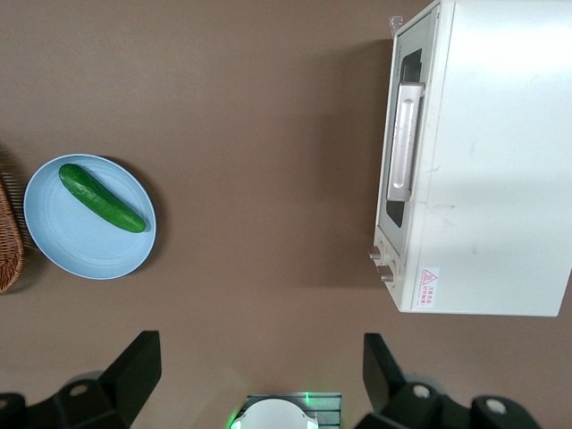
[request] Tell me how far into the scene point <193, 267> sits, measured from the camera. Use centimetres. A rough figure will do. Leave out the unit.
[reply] 64
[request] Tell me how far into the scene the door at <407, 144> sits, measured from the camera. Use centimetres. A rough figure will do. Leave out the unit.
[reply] 39
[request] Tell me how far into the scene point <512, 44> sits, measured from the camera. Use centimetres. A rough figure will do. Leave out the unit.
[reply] 34
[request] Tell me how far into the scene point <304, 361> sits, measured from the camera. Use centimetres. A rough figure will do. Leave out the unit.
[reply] 70
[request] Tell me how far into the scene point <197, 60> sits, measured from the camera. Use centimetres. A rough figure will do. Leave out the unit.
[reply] 54
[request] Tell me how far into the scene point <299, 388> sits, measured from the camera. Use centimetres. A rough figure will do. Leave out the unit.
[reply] 72
